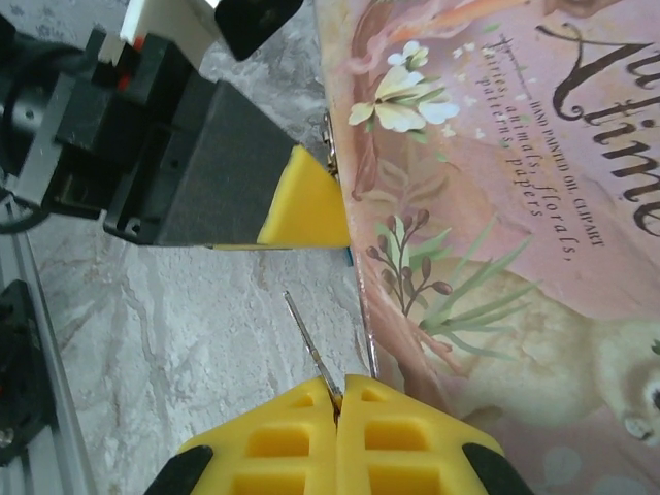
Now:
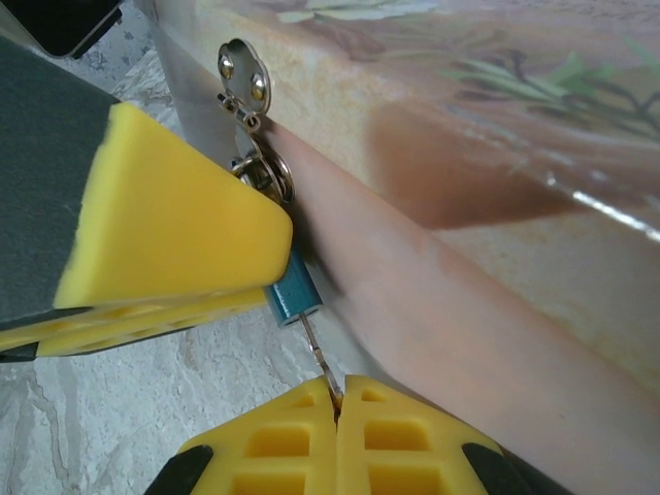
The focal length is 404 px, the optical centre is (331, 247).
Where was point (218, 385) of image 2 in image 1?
[285, 304]
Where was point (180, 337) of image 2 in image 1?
[254, 263]
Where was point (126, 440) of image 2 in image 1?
[204, 339]
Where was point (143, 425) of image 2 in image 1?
[219, 329]
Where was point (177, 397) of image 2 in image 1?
[249, 310]
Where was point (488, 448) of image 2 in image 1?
on the gripper
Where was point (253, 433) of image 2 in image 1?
on the gripper
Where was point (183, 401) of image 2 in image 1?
[254, 314]
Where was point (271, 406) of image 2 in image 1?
on the gripper
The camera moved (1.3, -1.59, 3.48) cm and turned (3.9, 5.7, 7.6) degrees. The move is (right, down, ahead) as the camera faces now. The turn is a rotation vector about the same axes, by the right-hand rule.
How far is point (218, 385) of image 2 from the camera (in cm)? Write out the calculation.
Same point in image 1: (285, 304)
Lens distortion: small
Without the rotation = (285, 304) rotated by (-3.9, -5.7, -7.6) degrees = (253, 342)
Parallax in y = 342 - 385 = -43 px
Pixels from centre = 342 - 247 = 95 px
Depth = (focal length × move down - pixels from centre × move ahead) / parallax = (404 × (-1.59) - 95 × 3.48) / (-43) = (-642.36 - 330.6) / (-43) = -972.96 / (-43) = 22.6 cm
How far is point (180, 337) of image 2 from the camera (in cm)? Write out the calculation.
Same point in image 1: (254, 263)
Lens distortion: small
Without the rotation = (254, 263) rotated by (-3.9, -5.7, -7.6) degrees = (216, 304)
Parallax in x = 216 - 180 = 36 px
Pixels from centre = 216 - 331 = -115 px
Depth = (focal length × move right - pixels from centre × move ahead) / parallax = (404 × 1.3 - (-115) × 3.48) / 36 = (525.2 - (-400.2)) / 36 = 925.4 / 36 = 25.7 cm
